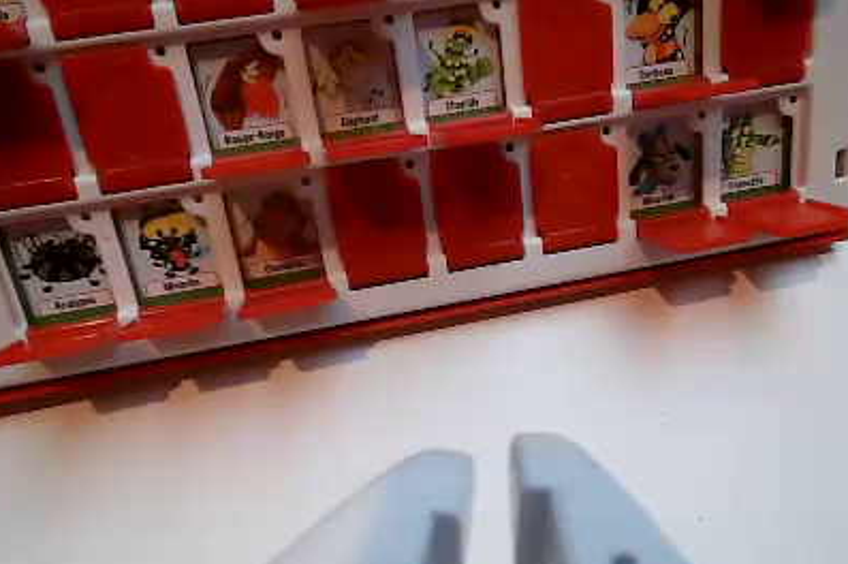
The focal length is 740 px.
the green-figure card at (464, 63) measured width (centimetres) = 2.3
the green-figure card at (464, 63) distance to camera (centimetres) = 21.7
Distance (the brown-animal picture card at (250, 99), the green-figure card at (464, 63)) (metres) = 0.063
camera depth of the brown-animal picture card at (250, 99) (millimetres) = 212
